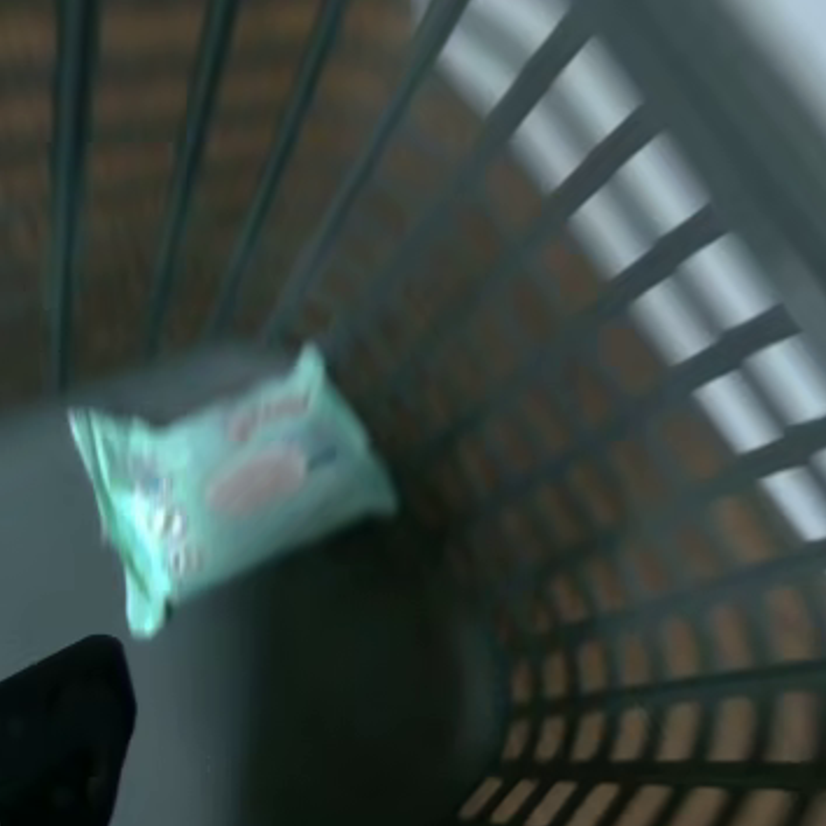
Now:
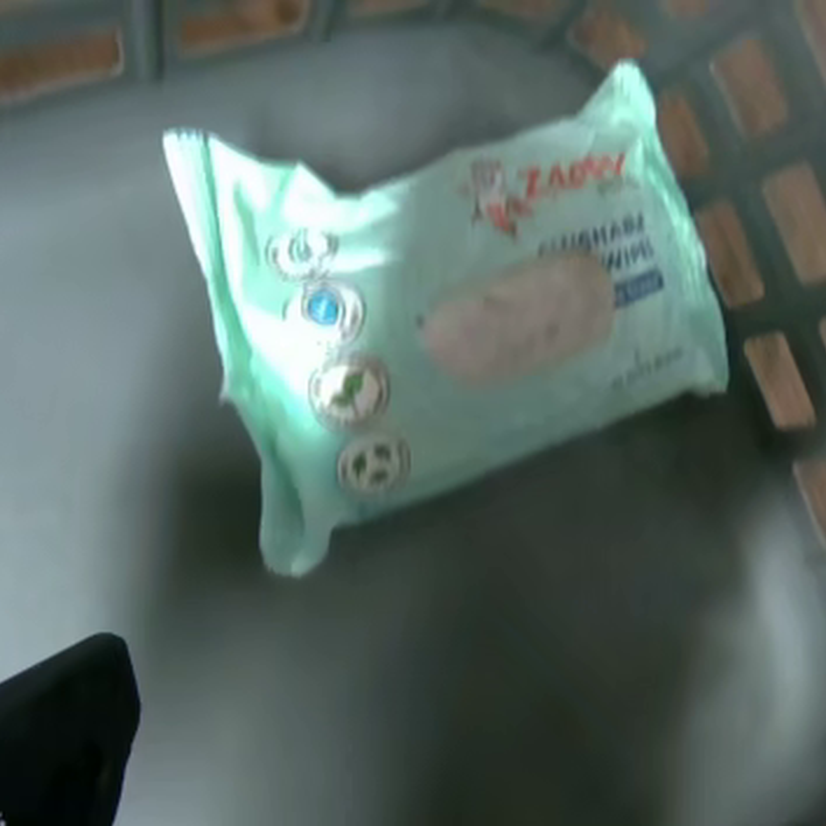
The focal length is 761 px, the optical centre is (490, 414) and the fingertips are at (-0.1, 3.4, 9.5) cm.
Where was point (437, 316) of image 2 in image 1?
[210, 483]
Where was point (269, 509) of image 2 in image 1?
[130, 595]
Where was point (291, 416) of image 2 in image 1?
[140, 541]
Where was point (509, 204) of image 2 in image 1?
[244, 425]
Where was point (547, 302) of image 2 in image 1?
[268, 471]
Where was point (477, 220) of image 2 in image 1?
[228, 435]
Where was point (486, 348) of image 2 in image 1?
[238, 497]
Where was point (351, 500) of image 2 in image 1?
[173, 579]
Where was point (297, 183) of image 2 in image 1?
[135, 425]
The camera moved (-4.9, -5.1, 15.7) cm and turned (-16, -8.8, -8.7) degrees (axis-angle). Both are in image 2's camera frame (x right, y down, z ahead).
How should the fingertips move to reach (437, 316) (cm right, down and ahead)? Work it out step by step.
Match in image 1: (210, 483)
Lens distortion: small
Without the rotation = (210, 483) rotated by (16, 8.8, 8.7) degrees = (342, 237)
Disparity in x = 342 − 437 = -95 px
Pixels from centre = 342 − 490 = -148 px
Depth = (focal length × move right − pixels from centre × move ahead) ÷ disparity = (761 × (-4.9) − (-148) × 15.7) ÷ (-95) = (-3728.9 − (-2323.6)) ÷ (-95) = -1405.3 ÷ (-95) = 14.8 cm
Right of the camera = (x − centre x) × depth ÷ focal length = (437 − 490) × 14.8 ÷ 761 = -1.0 cm
Down from the camera = (y − centre y) × depth ÷ focal length = (316 − 414) × 14.8 ÷ 761 = -1.9 cm
Offset = (right, down, depth) − fingertips = (-1.0, -1.9, 14.8) − (-0.1, 3.4, 9.5) = (-0.9, -5.3, 5.3) cm
Is that point where the fingertips would close? no
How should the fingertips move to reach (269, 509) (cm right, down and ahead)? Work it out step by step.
Match in image 1: (130, 595)
Lens distortion: small
Without the rotation = (130, 595) rotated by (16, 8.8, 8.7) degrees = (264, 332)
Disparity in y = 332 − 509 = -177 px
Pixels from centre = 332 − 414 = -82 px
Depth = (focal length × move down − pixels from centre × move ahead) ÷ disparity = (761 × (-5.1) − (-82) × 15.7) ÷ (-177) = (-3881.1 − (-1287.4)) ÷ (-177) = -2593.7 ÷ (-177) = 14.7 cm
Right of the camera = (x − centre x) × depth ÷ focal length = (269 − 490) × 14.7 ÷ 761 = -4.3 cm
Down from the camera = (y − centre y) × depth ÷ focal length = (509 − 414) × 14.7 ÷ 761 = 1.8 cm
Offset = (right, down, depth) − fingertips = (-4.3, 1.8, 14.7) − (-0.1, 3.4, 9.5) = (-4.2, -1.6, 5.2) cm
Is that point where the fingertips would close? no
